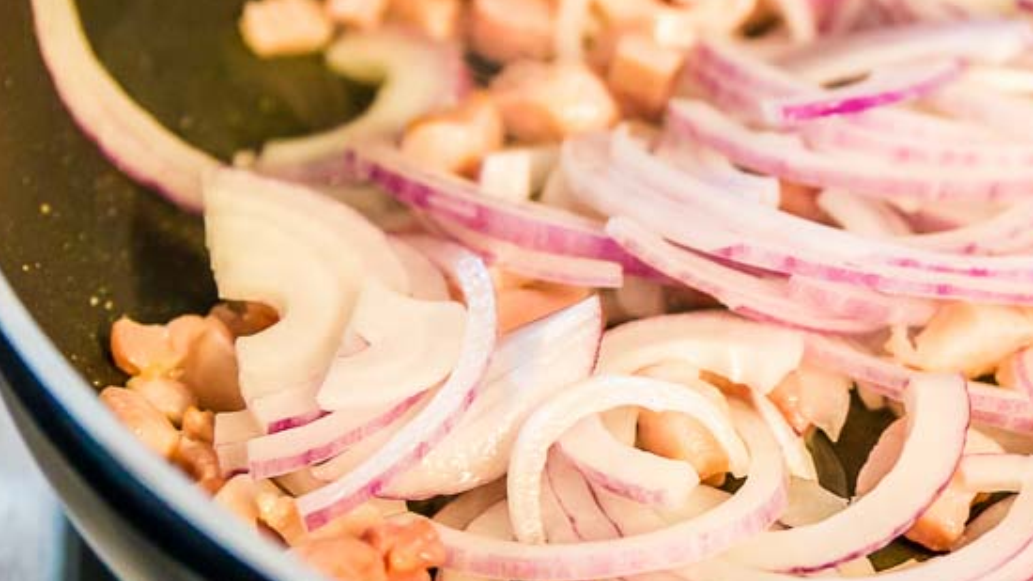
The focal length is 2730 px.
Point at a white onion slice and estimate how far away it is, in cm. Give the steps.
Pixel: (641, 546)
Endpoints: (453, 568), (784, 491)
Span in pixels = sqrt((784 - 453)^2 + (568 - 491)^2) = 340 px
Real span: about 3.6 cm
Depth = focal length * real span / span in pixels = 2730 * 3.6 / 340 = 28.9 cm
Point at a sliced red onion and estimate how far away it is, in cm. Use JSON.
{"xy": [844, 166], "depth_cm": 33.4}
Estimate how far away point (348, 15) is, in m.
0.368
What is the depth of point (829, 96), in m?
0.340
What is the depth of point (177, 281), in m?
0.333
